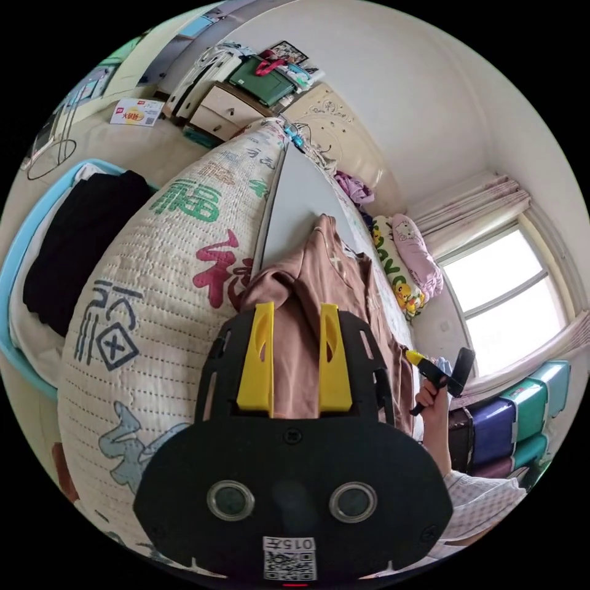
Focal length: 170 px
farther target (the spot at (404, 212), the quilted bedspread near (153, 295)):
spot at (404, 212)
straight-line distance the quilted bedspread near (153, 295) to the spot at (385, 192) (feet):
8.8
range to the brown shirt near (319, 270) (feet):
0.9
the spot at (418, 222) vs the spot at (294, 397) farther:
spot at (418, 222)
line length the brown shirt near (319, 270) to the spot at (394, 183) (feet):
8.3
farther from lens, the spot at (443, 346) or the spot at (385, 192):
spot at (385, 192)
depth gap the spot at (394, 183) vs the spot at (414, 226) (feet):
1.2
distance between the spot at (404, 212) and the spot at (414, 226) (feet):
3.3
